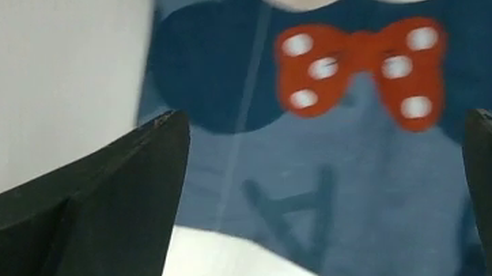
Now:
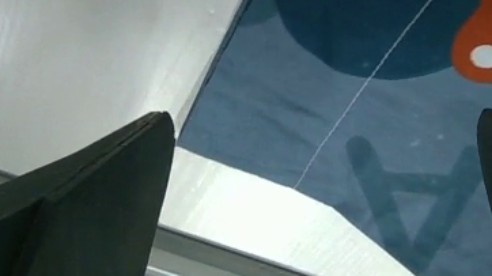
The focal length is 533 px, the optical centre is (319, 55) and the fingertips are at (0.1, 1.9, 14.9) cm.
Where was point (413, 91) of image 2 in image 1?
[271, 136]
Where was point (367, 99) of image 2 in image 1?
[244, 150]
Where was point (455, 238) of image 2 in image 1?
[334, 237]
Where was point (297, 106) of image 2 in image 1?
[198, 166]
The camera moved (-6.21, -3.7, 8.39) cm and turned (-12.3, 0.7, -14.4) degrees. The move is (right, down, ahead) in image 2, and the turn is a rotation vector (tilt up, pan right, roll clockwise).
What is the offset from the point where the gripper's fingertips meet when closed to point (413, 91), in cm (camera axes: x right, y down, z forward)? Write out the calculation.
Match in image 1: (271, 136)
Lens distortion: small
Without the rotation = (271, 136) rotated by (12.3, -0.7, 14.4) degrees = (261, 7)
Disparity in x = 261 - 413 = -152 px
Pixels from centre = 261 - 319 = -58 px
Depth = (focal length × move right - pixels from centre × move ahead) / disparity = (533 × (-6.21) - (-58) × 8.39) / (-152) = (-3309.93 - (-486.62)) / (-152) = -2823.31 / (-152) = 18.6 cm
Right of the camera = (x - centre x) × depth / focal length = (413 - 319) × 18.6 / 533 = 3.3 cm
Down from the camera = (y - centre y) × depth / focal length = (91 - 55) × 18.6 / 533 = 1.3 cm
From the fingertips = (right, down, depth) - fingertips = (3.3, 1.3, 18.6) - (0.1, 1.9, 14.9) = (3.2, -0.6, 3.7) cm
Between the fingers? no
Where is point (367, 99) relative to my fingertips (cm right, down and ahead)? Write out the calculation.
Match in image 1: (244, 150)
Lens distortion: small
Without the rotation = (244, 150) rotated by (12.3, -0.7, 14.4) degrees = (231, 14)
Disparity in x = 231 - 367 = -136 px
Pixels from centre = 231 - 319 = -88 px
Depth = (focal length × move right - pixels from centre × move ahead) / disparity = (533 × (-6.21) - (-88) × 8.39) / (-136) = (-3309.93 - (-738.32)) / (-136) = -2571.61 / (-136) = 18.9 cm
Right of the camera = (x - centre x) × depth / focal length = (367 - 319) × 18.9 / 533 = 1.7 cm
Down from the camera = (y - centre y) × depth / focal length = (99 - 55) × 18.9 / 533 = 1.6 cm
From the fingertips = (right, down, depth) - fingertips = (1.7, 1.6, 18.9) - (0.1, 1.9, 14.9) = (1.6, -0.3, 4.0) cm
Between the fingers? no
